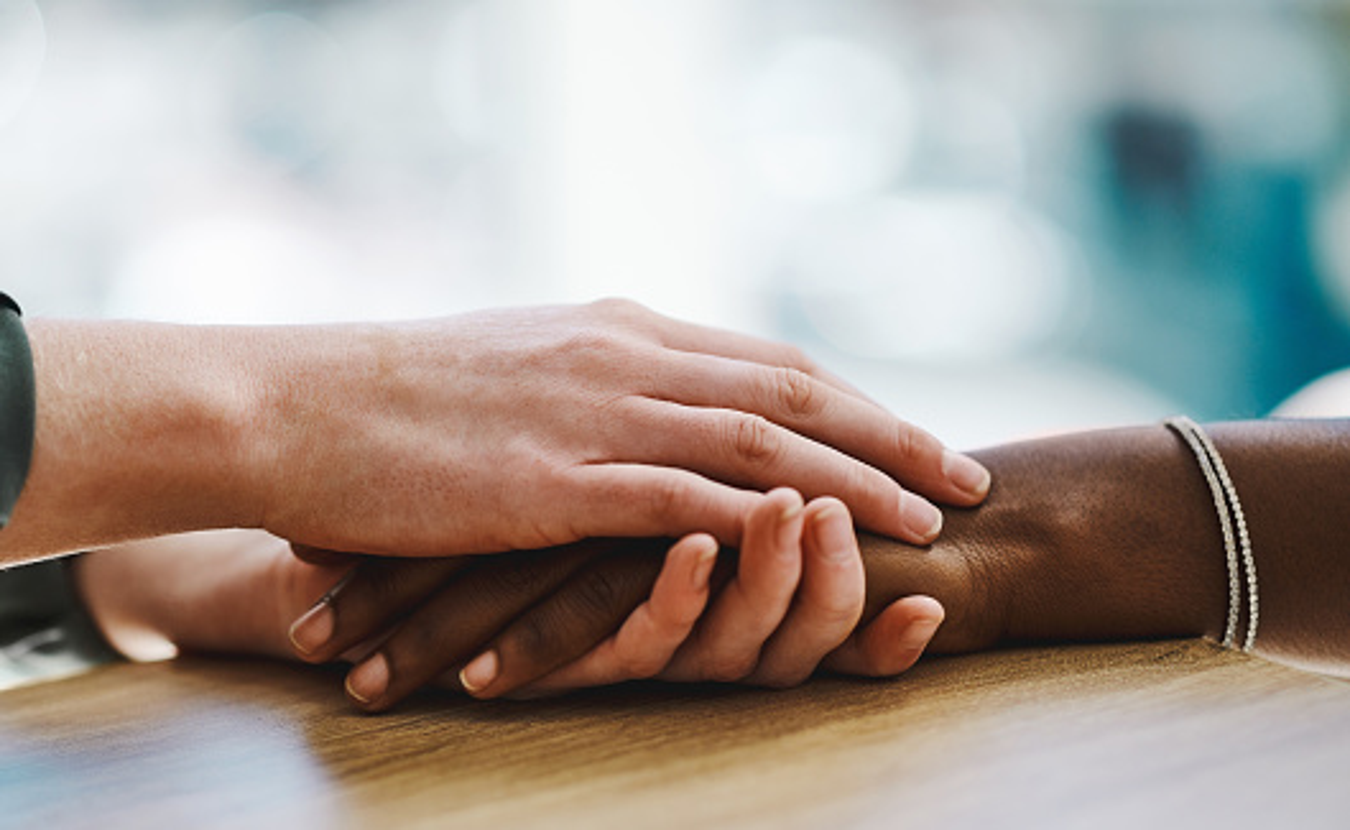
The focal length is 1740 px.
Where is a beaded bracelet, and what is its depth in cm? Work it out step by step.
Pixel: (1228, 529)
Edges: (1195, 422), (1254, 644)
Apparent size = sqrt((1254 - 1195)^2 + (644 - 422)^2) = 230 px
Real size ≈ 5.8 cm
Distance from the camera = focal length * real size / apparent size = 1740 * 5.8 / 230 = 43.9 cm
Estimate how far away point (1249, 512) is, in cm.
44.0
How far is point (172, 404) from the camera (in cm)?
40.5
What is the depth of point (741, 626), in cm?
39.1
